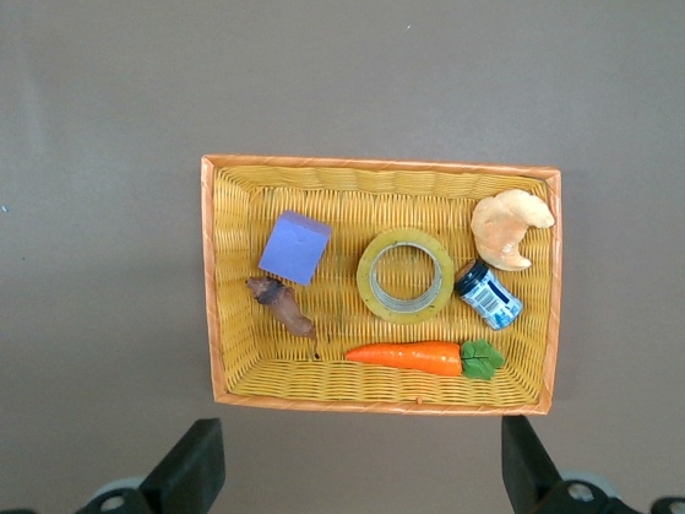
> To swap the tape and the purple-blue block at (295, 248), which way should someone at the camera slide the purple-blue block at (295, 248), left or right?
right
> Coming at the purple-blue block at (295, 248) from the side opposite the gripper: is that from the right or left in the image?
left
